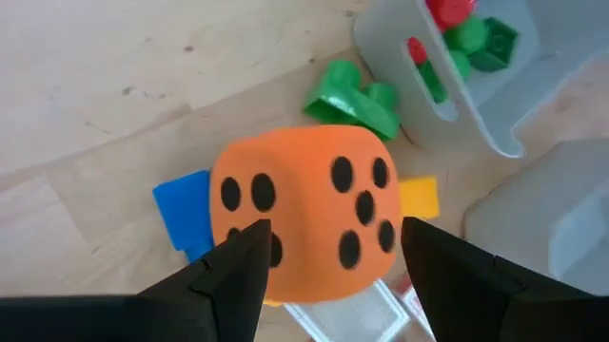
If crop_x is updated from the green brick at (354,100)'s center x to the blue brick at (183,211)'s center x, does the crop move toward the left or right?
left

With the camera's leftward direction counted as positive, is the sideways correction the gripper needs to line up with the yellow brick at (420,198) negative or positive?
negative

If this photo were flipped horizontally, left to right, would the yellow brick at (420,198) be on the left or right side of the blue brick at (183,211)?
left

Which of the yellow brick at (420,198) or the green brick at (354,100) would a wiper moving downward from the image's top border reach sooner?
the green brick

